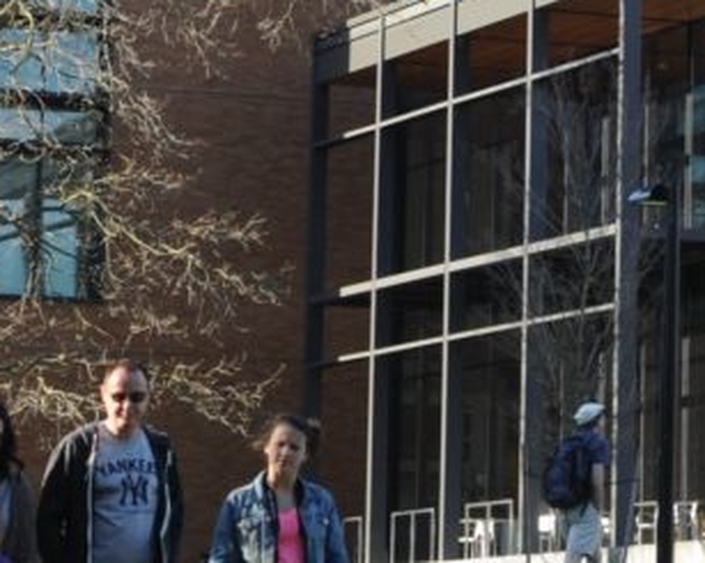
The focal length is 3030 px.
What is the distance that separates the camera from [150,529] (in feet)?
39.2

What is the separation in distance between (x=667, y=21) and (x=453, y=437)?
680 cm

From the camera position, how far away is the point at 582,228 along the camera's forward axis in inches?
1590

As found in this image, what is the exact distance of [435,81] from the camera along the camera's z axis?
4740 centimetres

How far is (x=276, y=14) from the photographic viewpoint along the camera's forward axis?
4801cm

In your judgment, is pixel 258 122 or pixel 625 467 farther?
pixel 258 122

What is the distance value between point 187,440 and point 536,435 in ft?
28.9

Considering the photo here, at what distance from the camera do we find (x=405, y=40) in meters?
45.1

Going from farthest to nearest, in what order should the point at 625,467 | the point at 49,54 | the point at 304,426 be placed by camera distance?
the point at 625,467, the point at 49,54, the point at 304,426

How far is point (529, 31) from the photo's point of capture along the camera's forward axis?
139 feet

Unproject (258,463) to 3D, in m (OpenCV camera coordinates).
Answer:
(-1.49, 2.87, 47.90)

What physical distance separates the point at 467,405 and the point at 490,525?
317cm

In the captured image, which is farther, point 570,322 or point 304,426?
point 570,322

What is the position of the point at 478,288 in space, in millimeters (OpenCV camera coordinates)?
(1843, 101, 44214)

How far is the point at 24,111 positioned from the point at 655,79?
14.9m

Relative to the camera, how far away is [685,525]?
4045cm

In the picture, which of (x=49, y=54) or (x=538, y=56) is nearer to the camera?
(x=49, y=54)

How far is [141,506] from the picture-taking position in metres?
11.9

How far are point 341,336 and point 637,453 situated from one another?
9.31m

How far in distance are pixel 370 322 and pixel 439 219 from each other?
2.01 m

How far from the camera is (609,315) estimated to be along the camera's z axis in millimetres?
39251

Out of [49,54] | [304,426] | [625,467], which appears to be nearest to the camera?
[304,426]

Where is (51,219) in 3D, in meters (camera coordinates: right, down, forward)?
(-4.52, -0.93, 45.59)
